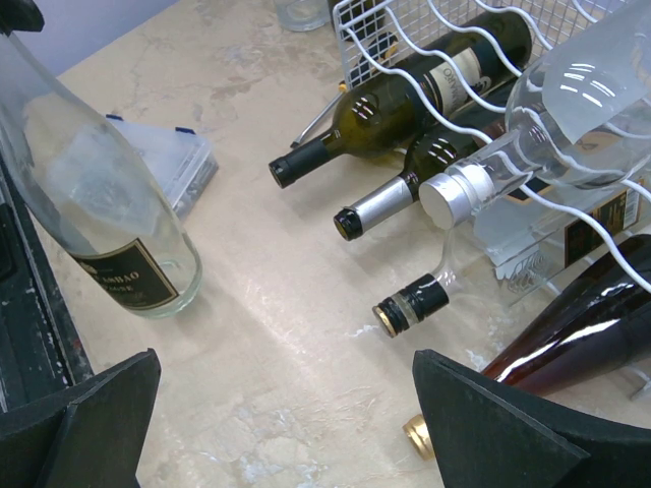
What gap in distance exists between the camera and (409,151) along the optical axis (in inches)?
16.52

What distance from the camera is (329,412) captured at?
36.4 centimetres

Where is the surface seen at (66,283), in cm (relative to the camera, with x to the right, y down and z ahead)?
(-29.6, 4.5, 48.1)

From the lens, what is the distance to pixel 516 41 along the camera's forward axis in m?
0.425

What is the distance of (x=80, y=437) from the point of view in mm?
86

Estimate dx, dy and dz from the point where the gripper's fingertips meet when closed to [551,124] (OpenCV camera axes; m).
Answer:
(0.145, -0.107, 0.122)

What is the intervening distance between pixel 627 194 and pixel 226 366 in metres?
0.350

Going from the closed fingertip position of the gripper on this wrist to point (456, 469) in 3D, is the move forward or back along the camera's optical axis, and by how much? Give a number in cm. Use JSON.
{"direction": "back", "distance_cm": 3.4}

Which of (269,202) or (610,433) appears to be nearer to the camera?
(610,433)

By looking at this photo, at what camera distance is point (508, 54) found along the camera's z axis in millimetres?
426

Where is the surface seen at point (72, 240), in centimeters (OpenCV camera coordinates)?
(-17.9, -0.3, 29.8)

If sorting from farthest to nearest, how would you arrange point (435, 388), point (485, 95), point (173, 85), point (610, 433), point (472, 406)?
1. point (173, 85)
2. point (485, 95)
3. point (435, 388)
4. point (472, 406)
5. point (610, 433)

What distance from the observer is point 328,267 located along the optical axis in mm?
434

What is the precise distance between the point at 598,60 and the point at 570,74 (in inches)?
0.60

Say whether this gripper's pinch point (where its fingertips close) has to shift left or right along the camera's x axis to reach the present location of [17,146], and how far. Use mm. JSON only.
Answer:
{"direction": "left", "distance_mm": 172}

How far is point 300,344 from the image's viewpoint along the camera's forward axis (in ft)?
1.308

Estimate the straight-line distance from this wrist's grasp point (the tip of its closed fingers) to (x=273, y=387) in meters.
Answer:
0.255

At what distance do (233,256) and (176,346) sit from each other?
0.351 ft

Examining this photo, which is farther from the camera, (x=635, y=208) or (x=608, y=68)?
(x=635, y=208)

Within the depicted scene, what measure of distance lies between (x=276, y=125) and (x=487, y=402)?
0.500m

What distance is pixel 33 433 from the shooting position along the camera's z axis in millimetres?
70

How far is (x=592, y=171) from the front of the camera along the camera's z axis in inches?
10.46

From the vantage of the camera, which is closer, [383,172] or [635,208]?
[635,208]

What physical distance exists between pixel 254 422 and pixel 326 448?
6.5 centimetres

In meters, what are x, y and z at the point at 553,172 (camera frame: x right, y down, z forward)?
(0.134, -0.042, 0.270)

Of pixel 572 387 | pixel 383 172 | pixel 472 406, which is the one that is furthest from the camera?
pixel 383 172

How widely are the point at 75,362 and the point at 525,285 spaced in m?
0.425
